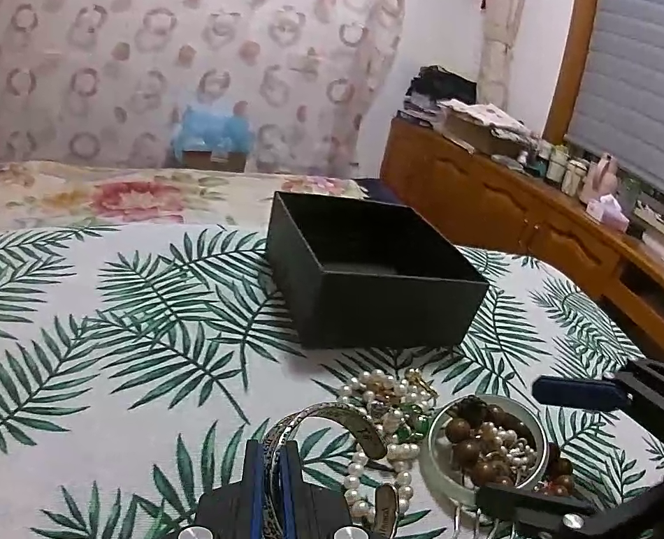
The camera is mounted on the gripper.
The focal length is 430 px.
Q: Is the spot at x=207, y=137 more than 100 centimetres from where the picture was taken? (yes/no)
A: yes
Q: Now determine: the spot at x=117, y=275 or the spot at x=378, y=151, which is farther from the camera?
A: the spot at x=378, y=151
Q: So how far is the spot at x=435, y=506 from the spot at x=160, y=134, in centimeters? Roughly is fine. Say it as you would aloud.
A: two hundred ten centimetres
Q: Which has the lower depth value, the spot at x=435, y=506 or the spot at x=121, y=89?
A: the spot at x=435, y=506
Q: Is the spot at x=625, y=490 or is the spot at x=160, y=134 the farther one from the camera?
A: the spot at x=160, y=134
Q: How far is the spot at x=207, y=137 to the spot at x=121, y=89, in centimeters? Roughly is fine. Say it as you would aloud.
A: forty-nine centimetres
